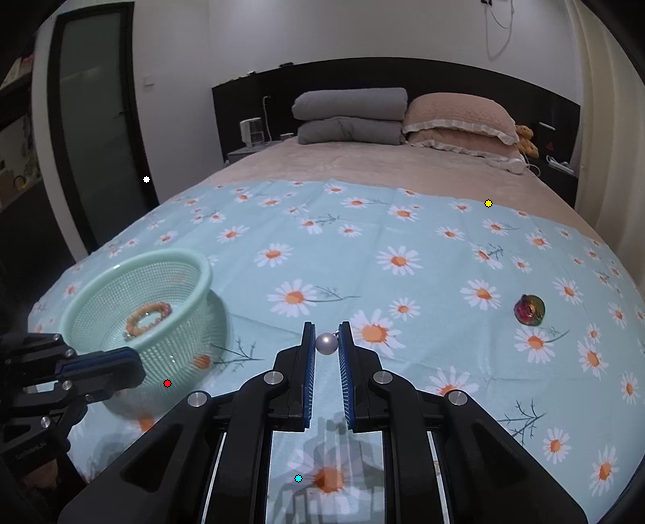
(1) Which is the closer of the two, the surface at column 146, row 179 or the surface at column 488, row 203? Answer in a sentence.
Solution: It looks like the surface at column 488, row 203 is nearer.
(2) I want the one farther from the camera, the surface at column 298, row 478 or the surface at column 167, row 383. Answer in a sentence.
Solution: I think the surface at column 167, row 383.
